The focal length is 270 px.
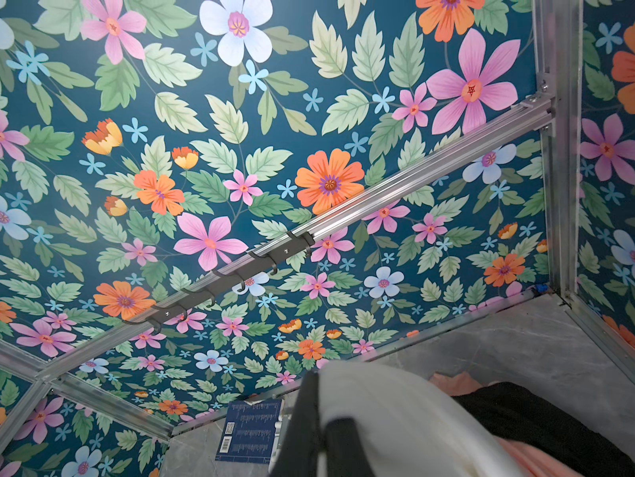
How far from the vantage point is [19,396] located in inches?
25.59

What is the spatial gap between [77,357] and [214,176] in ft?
1.85

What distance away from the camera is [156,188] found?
0.44 meters

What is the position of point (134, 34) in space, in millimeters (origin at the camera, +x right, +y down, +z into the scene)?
(-224, -234, 321)

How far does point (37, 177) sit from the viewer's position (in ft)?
1.36

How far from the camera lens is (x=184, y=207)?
0.46 meters

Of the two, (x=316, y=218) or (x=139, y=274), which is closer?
(x=316, y=218)

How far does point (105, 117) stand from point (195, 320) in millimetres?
435

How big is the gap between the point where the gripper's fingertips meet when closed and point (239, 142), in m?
0.38

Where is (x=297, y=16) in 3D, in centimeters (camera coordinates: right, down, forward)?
(-2.5, -25.7, 32.3)

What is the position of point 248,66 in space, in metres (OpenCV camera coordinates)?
(-0.091, -0.214, 0.350)

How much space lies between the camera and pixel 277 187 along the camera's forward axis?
0.45 m

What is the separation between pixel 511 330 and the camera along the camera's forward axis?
22.50 inches

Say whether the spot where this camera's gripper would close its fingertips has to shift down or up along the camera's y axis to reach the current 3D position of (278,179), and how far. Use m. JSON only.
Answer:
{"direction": "up", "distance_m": 0.140}

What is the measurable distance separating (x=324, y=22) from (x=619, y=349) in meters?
0.73

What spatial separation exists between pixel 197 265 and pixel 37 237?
0.27 metres

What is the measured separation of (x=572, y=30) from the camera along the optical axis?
0.32 metres

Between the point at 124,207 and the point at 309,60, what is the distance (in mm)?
376

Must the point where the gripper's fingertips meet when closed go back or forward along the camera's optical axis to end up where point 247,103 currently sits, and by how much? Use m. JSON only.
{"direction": "forward", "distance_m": 0.279}

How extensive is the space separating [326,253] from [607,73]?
46.0 cm

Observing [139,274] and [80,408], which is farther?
[80,408]

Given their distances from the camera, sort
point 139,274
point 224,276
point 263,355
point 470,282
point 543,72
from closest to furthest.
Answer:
point 543,72 → point 224,276 → point 139,274 → point 470,282 → point 263,355

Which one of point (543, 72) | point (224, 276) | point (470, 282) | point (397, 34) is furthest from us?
point (470, 282)

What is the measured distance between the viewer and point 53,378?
0.68 metres

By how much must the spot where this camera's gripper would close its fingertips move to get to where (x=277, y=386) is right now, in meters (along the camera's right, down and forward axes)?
(-0.116, 0.358, 0.700)

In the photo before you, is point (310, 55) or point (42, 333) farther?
point (42, 333)

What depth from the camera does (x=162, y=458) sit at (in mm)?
881
